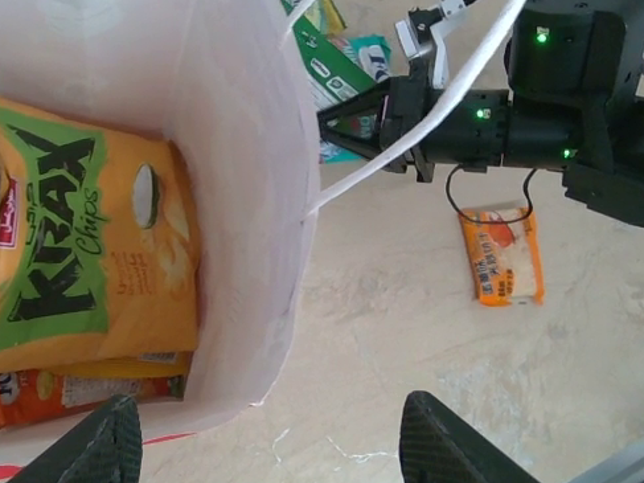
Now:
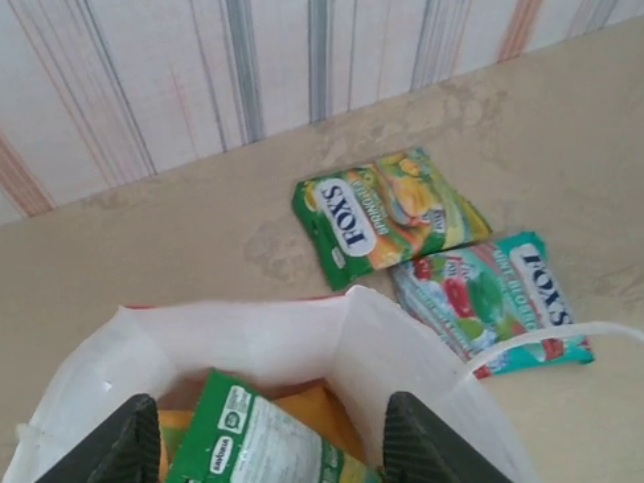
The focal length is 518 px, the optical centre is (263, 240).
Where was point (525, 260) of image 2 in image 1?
[371, 59]
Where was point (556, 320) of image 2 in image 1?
hidden
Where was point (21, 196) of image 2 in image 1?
out of view
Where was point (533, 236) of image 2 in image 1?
[382, 40]
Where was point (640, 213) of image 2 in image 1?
[473, 41]
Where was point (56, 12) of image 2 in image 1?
out of view
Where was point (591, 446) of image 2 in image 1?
[396, 229]
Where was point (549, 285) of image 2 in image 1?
hidden
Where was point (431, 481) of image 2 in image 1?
on the gripper
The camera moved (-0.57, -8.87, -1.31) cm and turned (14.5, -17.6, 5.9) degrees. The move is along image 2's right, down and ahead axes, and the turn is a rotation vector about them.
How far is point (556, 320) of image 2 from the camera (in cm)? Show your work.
In image 1: hidden, so can't triangulate
Estimated depth ≈ 45.8 cm
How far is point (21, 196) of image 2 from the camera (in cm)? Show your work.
In image 1: out of view, so can't triangulate
Estimated depth ≈ 57.3 cm
